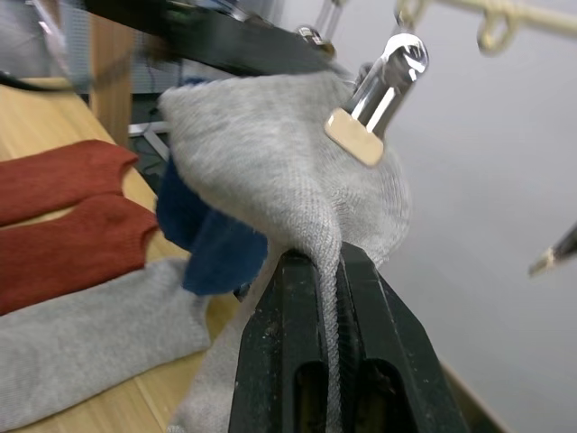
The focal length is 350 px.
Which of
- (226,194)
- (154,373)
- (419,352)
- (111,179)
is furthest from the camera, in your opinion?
(111,179)

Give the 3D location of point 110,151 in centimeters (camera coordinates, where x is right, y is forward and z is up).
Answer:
(-20.3, 39.6, 7.1)

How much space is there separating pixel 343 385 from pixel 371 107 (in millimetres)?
90

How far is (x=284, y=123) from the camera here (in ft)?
0.348

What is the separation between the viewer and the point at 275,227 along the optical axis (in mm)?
84

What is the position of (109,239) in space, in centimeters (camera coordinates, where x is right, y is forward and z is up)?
(-16.2, 31.5, -2.4)

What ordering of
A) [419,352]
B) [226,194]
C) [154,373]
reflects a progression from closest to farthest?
[419,352], [226,194], [154,373]

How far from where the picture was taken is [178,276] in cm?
31.4

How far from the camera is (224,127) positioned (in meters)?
0.099

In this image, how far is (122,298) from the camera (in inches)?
11.23

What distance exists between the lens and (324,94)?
0.121 metres

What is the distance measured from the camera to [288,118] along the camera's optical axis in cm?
10.8

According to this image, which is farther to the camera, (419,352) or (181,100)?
(181,100)

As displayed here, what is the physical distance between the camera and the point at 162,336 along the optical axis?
0.903ft

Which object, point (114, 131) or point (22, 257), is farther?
point (114, 131)

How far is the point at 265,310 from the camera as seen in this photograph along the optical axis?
0.226ft

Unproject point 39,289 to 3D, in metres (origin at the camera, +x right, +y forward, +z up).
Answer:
(-0.192, 0.266, -0.058)

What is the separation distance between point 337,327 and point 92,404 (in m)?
0.239

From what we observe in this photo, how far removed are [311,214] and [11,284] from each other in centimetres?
28.3

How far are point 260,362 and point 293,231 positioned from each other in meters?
0.030

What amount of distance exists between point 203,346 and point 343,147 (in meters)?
0.229

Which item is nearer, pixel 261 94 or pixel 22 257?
pixel 261 94

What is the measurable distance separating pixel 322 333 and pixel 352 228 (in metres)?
0.051
